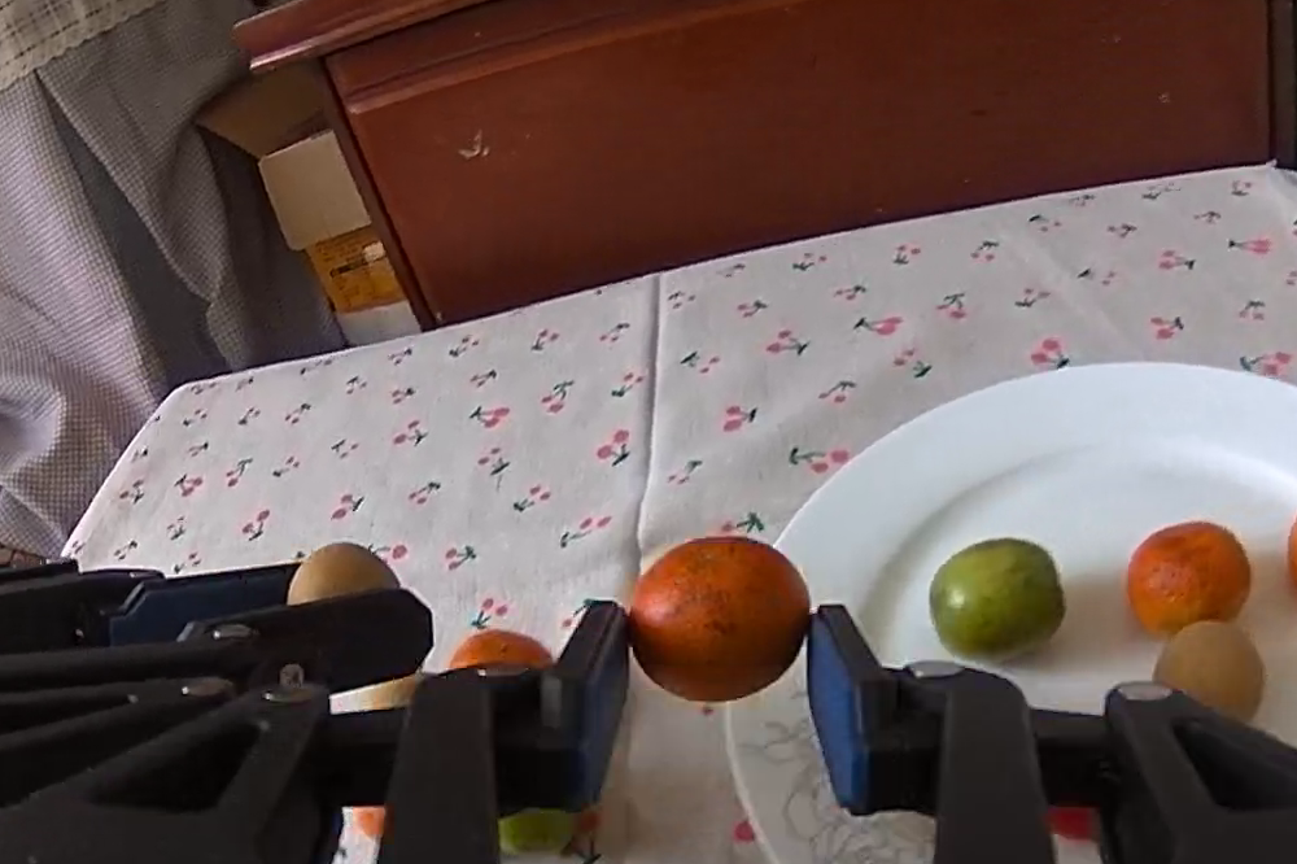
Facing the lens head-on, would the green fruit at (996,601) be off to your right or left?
left
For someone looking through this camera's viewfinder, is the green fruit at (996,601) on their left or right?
right
